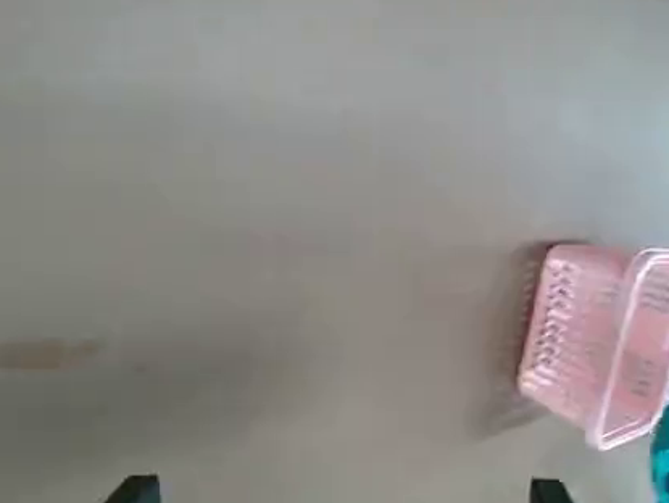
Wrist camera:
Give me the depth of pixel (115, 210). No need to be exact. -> Approximately 50 centimetres.
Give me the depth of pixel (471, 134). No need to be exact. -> Approximately 72 centimetres.
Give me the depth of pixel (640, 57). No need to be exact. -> Approximately 90 centimetres.
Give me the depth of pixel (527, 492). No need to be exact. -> Approximately 101 centimetres.
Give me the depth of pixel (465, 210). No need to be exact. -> Approximately 74 centimetres.
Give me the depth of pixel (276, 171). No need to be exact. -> Approximately 57 centimetres.
